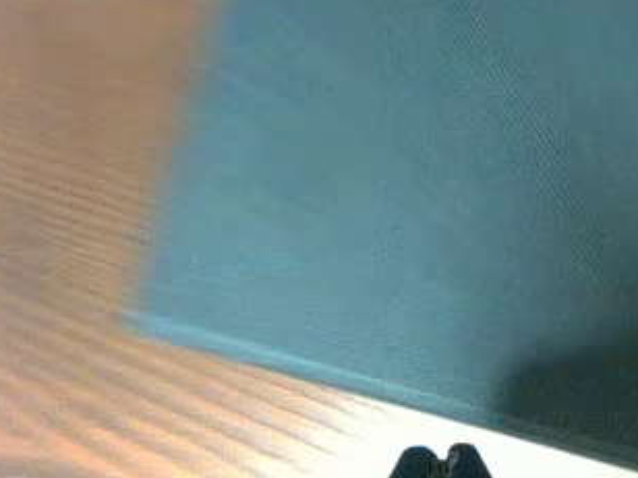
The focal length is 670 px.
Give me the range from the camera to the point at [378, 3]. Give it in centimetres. 13.2cm
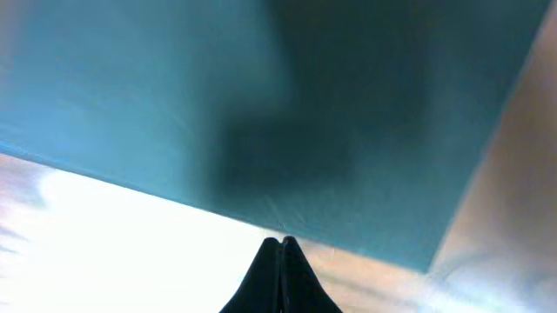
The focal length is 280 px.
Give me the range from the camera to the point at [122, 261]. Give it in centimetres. 20.3cm
